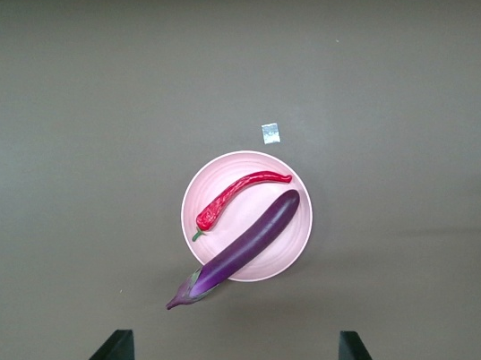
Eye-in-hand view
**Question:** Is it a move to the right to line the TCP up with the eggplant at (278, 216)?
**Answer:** Yes.

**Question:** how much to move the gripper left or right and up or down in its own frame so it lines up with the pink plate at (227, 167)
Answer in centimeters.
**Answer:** 3.9 cm to the left / 9.0 cm up.

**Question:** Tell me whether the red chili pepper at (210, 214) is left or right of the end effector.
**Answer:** Left.

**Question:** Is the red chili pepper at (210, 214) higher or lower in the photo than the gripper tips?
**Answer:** Higher.

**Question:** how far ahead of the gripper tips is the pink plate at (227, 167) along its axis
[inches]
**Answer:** 14.8 in.

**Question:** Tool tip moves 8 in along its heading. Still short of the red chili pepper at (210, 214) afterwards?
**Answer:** Yes.

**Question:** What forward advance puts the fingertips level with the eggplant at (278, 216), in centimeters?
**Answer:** 33.2 cm.

